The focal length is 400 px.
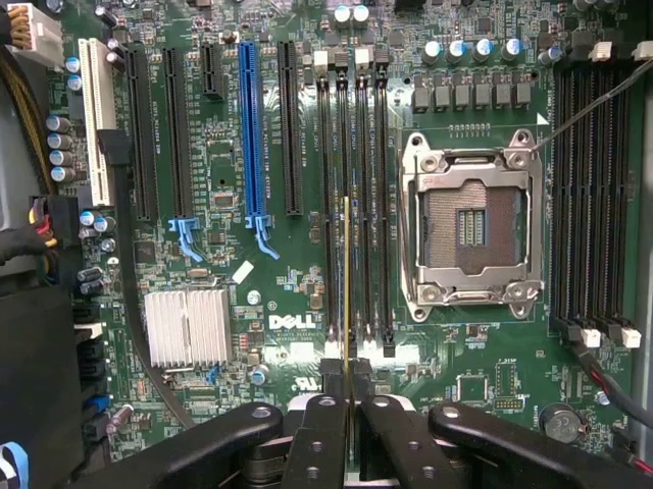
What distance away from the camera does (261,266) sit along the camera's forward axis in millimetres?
227

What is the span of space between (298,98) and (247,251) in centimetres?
8.8

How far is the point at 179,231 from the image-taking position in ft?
0.733

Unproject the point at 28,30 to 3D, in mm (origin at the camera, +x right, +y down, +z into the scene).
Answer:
(-147, -108, 196)

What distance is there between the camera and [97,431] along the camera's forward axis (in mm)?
229

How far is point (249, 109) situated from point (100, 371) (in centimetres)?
17.2

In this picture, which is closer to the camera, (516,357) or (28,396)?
(28,396)

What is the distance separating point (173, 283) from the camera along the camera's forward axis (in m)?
0.230

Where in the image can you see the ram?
[347,295]

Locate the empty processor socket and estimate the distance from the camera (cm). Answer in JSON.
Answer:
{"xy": [470, 225], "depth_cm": 21.7}

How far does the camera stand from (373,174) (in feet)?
0.713

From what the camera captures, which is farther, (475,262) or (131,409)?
(131,409)

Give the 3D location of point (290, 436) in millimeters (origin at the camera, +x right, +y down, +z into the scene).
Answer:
(-9, 46, 99)

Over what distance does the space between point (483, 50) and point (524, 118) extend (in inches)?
1.66

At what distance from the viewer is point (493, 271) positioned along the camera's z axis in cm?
21.5

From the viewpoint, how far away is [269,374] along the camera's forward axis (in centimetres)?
23.2

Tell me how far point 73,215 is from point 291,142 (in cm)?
12.8

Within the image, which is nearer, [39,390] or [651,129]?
[39,390]

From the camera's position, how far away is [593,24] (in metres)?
0.207
